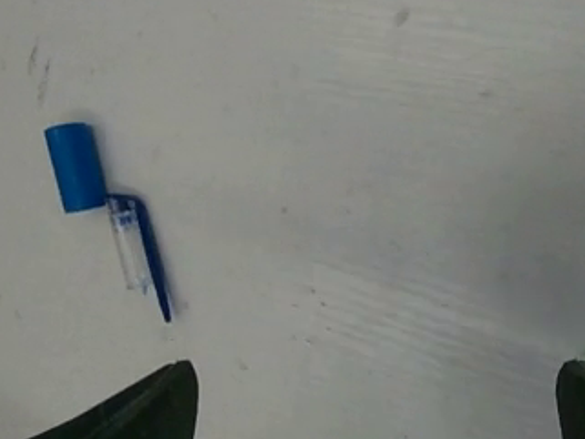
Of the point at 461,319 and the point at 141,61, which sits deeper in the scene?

the point at 141,61

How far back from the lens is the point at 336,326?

23.4 cm

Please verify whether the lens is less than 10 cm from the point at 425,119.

no

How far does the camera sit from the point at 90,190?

26.6 cm

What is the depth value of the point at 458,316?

21.4 cm

